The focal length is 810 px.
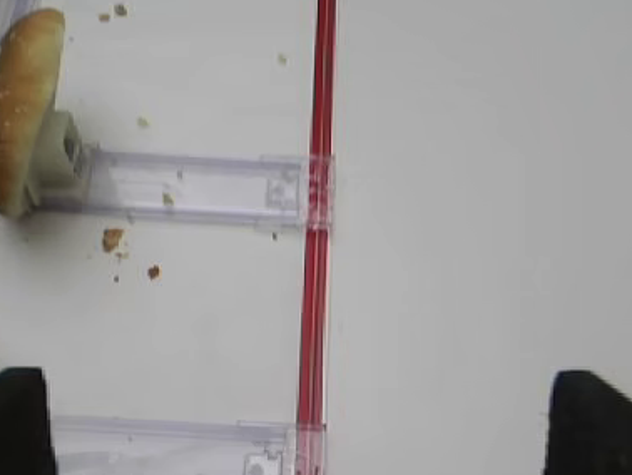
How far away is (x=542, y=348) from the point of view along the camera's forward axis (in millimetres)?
363

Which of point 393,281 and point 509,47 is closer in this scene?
point 393,281

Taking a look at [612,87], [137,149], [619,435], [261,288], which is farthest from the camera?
[612,87]

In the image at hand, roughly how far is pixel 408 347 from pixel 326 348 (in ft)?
0.118

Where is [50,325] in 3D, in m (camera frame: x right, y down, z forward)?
(-0.115, 0.038, 0.353)

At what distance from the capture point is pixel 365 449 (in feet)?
1.104

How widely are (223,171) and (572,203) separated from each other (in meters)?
0.171

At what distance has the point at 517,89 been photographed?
1.414 feet

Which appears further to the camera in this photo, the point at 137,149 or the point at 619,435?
the point at 137,149

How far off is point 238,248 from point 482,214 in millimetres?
118

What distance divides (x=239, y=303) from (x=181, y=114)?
0.357 feet

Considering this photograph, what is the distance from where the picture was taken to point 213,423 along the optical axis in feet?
1.106

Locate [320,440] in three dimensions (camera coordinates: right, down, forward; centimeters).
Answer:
(0.2, 8.3, 33.6)

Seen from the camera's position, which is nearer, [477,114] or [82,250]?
[82,250]

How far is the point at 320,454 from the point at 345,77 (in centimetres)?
19.7

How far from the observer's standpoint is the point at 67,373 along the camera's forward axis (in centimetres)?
34.4

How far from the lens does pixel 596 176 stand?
16.05 inches

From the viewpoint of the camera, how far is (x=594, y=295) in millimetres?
377

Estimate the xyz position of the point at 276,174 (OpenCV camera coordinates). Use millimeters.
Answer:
(-19, -31, 397)

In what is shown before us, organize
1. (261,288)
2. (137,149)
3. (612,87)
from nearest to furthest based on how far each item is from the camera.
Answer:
1. (261,288)
2. (137,149)
3. (612,87)

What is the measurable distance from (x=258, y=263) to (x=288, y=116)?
0.085 metres

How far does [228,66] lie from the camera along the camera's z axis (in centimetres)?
42.8

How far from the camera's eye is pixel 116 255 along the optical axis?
0.371m
